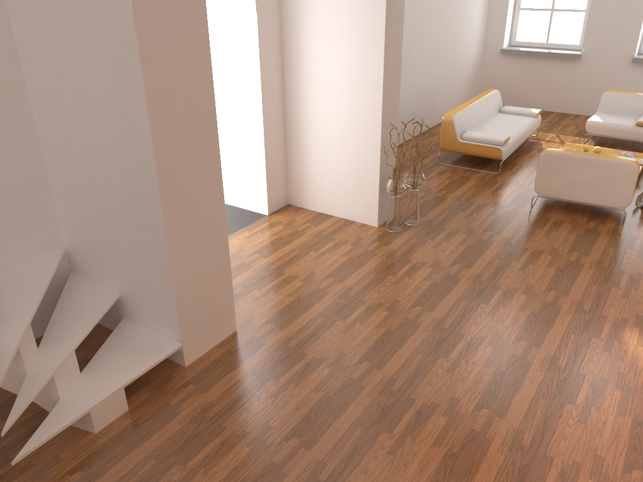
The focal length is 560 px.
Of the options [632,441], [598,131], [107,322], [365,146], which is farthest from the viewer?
[598,131]

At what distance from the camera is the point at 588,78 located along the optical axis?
9358 millimetres

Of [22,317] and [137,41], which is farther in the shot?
[22,317]

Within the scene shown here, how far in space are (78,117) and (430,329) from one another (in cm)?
271

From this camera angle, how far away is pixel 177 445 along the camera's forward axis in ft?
10.0

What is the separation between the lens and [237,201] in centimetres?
608

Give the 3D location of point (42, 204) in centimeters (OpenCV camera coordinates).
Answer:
(-188, -25, 374)

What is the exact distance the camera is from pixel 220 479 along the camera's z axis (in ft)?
9.36

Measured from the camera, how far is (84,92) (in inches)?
124

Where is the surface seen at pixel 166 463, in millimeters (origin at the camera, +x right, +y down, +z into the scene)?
(-819, 1179, 2948)

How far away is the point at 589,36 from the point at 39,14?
8712 millimetres

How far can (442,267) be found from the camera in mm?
4823

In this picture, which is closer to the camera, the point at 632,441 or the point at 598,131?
the point at 632,441

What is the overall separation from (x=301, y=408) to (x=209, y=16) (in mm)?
3866

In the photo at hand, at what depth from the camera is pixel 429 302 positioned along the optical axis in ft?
14.2

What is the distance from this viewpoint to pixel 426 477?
285 centimetres

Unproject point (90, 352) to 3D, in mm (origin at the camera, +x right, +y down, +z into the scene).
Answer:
(-1581, 762, 3806)

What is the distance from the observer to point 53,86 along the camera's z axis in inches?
130

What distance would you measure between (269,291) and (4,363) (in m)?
2.07

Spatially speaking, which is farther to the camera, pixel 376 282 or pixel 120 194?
pixel 376 282

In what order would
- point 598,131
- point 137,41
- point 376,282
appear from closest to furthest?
point 137,41 → point 376,282 → point 598,131

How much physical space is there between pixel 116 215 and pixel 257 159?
2.41 m

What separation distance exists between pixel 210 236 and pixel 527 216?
3.62 metres
